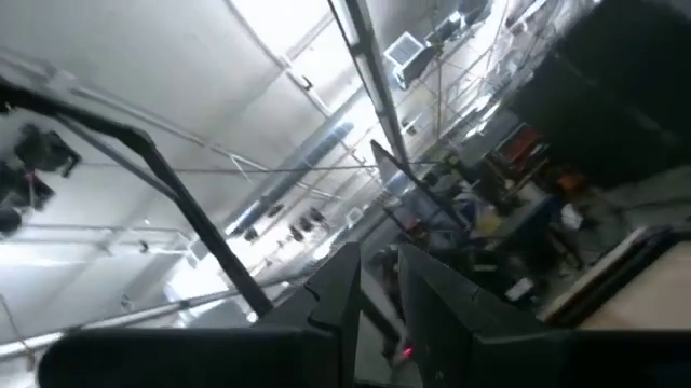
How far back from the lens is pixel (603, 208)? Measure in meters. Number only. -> 3.47
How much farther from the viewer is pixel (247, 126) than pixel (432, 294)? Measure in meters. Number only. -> 3.04
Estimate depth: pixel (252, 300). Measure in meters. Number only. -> 0.83
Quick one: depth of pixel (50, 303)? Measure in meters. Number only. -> 3.02
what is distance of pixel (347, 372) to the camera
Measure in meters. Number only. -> 0.07
